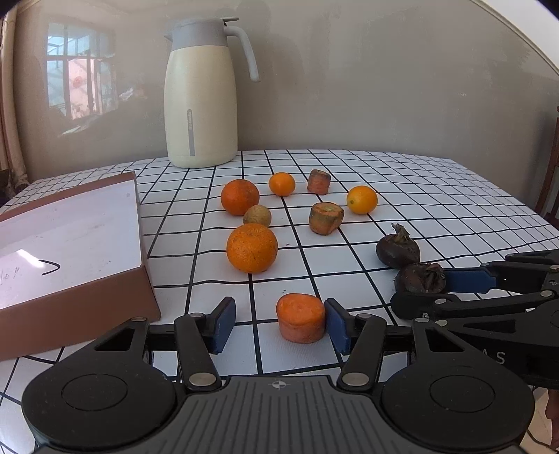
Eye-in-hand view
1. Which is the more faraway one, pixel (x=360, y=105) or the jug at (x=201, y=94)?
pixel (x=360, y=105)
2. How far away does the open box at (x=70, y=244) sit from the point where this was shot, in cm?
22.3 cm
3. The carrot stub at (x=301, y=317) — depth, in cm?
14.1 cm
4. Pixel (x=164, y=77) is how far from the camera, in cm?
43.6 cm
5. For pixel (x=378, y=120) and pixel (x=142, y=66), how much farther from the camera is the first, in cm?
13.7 cm
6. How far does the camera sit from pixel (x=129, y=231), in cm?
25.1 cm
